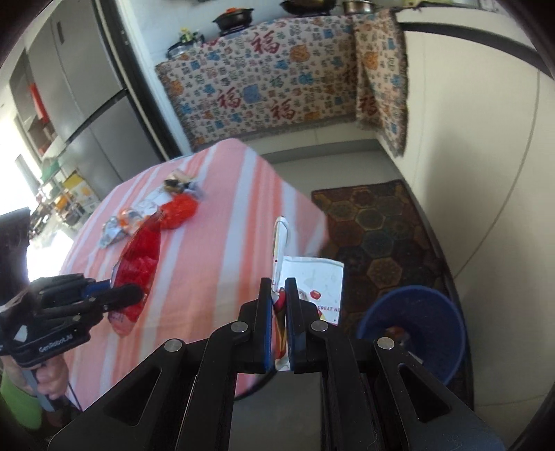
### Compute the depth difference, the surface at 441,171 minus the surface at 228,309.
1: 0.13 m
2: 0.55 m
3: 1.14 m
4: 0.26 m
4

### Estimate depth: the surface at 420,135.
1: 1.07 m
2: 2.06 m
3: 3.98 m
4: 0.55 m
4

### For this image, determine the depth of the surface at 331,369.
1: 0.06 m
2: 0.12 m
1

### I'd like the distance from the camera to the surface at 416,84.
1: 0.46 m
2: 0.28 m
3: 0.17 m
1

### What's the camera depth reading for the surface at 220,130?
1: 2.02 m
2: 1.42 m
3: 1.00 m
3

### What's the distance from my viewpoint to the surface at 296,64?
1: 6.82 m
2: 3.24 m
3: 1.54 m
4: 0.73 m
4

